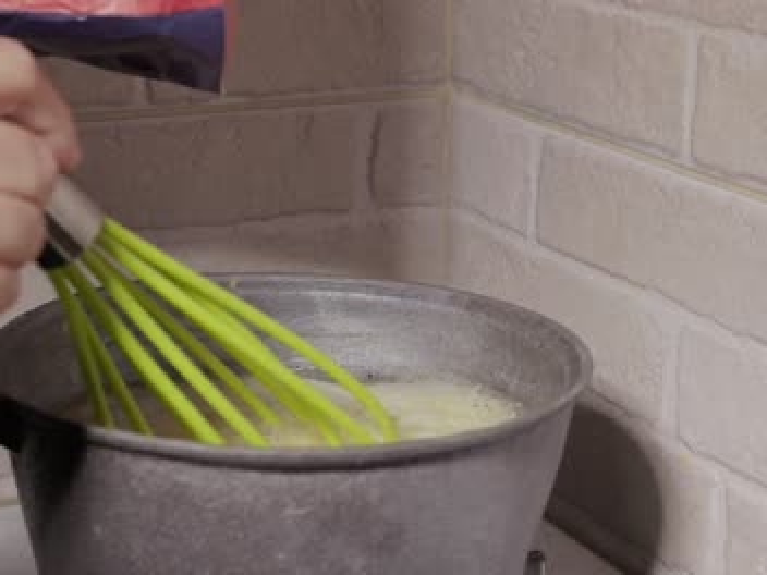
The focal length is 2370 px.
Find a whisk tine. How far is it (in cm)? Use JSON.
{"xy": [249, 316], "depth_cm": 79.8}
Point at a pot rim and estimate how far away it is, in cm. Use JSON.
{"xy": [341, 451], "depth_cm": 73.2}
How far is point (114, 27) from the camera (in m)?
0.775
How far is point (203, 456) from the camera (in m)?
0.734
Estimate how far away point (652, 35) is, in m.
0.906
